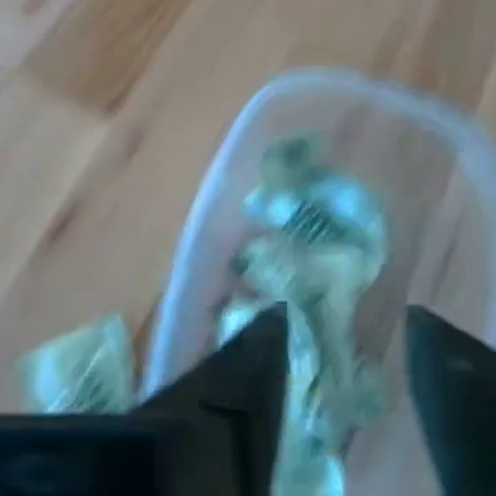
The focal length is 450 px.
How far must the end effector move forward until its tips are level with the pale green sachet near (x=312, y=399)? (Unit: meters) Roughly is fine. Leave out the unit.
0.03
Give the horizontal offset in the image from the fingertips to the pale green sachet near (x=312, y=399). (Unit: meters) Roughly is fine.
left: 0.01
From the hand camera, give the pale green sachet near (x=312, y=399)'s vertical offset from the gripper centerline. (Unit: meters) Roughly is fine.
down: 0.05
